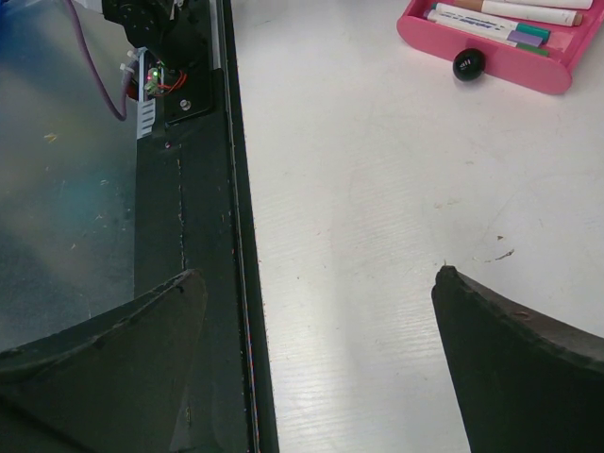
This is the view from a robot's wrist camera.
The gap between the jaw tips and the marker seen at (511,24) is about 38 cm.
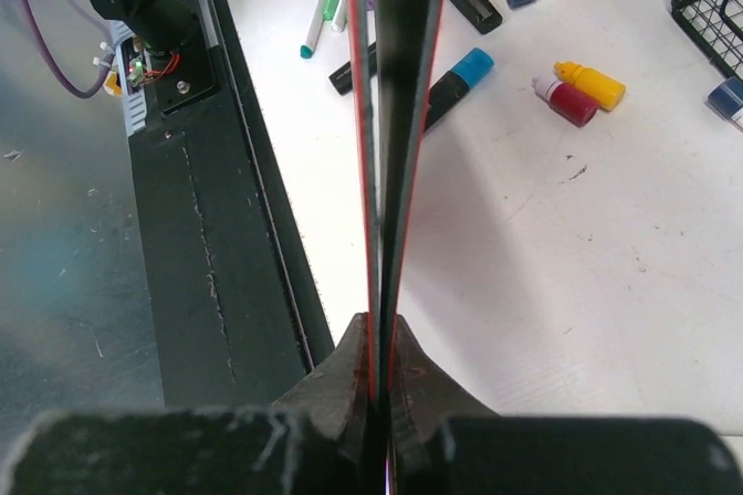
The gap between the jaw tips and the blue cap seen at (475,63) is about 35 cm.
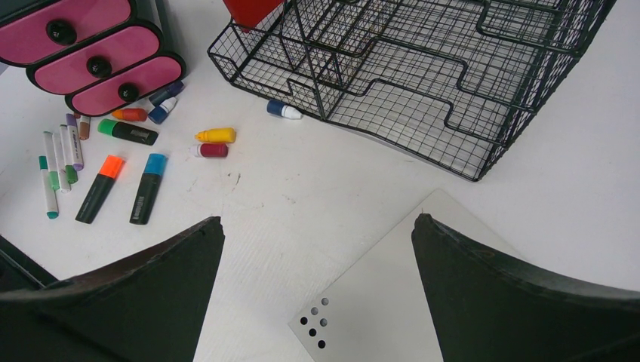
The gap between the jaw tips and the blue cap seen at (156,162) is about 41 cm.
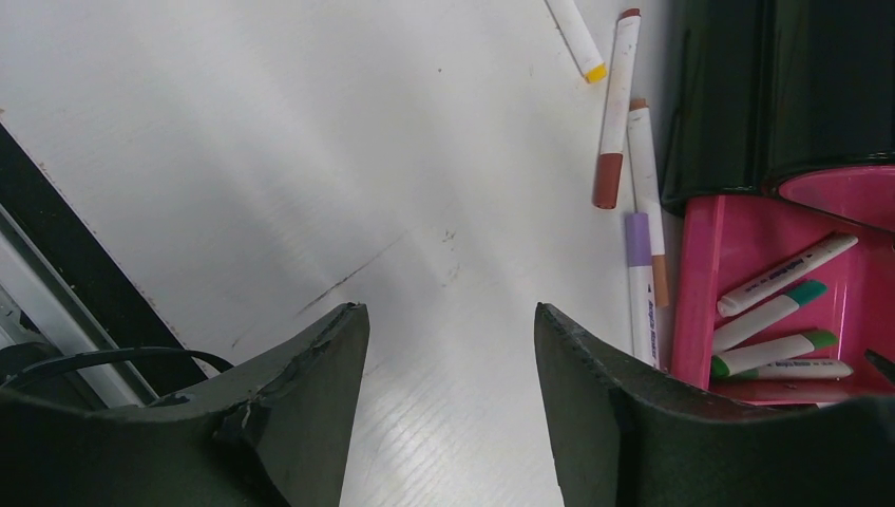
The gap between the jaw tips and the purple-capped marker seen at (635,221) is about 16 cm.
